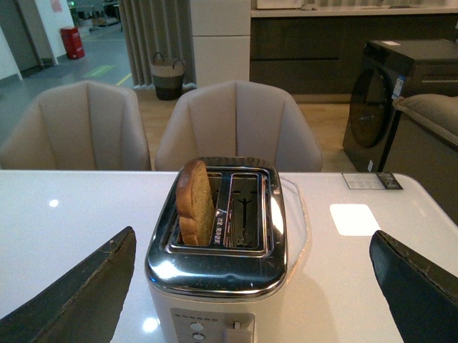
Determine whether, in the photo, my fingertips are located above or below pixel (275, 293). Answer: above
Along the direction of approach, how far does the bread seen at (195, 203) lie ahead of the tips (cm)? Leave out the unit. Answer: 19.2
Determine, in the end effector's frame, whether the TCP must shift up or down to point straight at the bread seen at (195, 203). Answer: down
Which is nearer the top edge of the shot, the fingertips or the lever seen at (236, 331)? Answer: the fingertips
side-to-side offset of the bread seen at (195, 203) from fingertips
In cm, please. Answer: 4.8 to the left
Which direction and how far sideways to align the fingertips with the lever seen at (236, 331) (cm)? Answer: 0.1 to the left
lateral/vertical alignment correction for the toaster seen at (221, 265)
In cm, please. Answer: 1.6 to the left / 14.7 down
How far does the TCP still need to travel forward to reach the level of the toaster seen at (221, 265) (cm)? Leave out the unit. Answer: 12.2
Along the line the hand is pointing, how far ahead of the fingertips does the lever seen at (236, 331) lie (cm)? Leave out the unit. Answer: 8.6
